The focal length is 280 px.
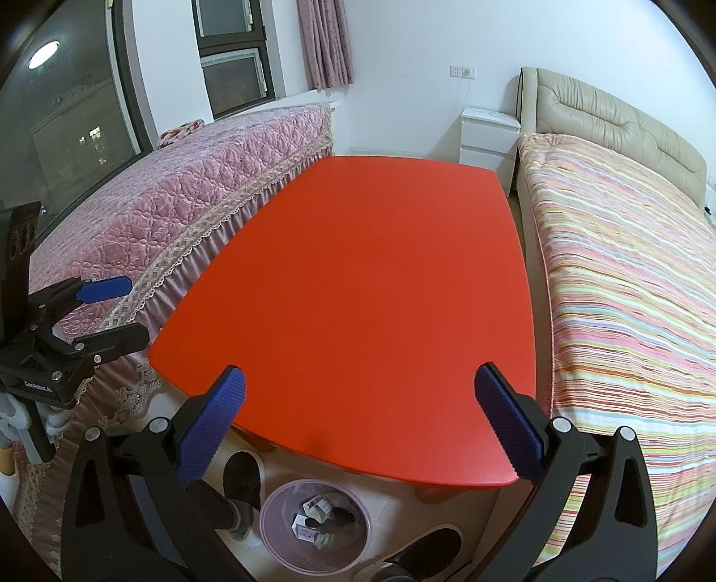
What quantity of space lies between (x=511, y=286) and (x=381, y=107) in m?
1.931

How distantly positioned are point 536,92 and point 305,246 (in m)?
1.690

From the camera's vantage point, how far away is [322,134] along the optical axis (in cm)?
74.0

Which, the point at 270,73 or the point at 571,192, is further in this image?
the point at 270,73

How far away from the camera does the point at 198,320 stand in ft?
1.206

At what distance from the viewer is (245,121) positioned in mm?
678

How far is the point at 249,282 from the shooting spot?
41.5cm

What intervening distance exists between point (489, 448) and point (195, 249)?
57.2 cm

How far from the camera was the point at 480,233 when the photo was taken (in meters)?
0.449

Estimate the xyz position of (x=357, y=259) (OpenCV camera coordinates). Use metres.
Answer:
(0.000, -0.047, 0.426)

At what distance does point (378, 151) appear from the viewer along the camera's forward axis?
2009 mm

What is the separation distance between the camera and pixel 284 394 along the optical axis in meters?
0.283

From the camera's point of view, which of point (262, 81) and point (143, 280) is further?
point (262, 81)

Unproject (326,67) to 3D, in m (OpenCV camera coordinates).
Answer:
(-0.209, -1.526, 1.427)

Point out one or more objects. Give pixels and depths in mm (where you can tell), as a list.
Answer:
- striped bed (627, 291)
- pink trash bin (313, 524): 459 mm
- pink quilted cover (188, 211): 432 mm

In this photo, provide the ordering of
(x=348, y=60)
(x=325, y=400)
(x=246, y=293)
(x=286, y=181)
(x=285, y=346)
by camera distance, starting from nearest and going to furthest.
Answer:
(x=325, y=400)
(x=285, y=346)
(x=246, y=293)
(x=286, y=181)
(x=348, y=60)

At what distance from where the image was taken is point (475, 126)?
49.83 inches

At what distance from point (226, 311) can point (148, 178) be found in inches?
15.49
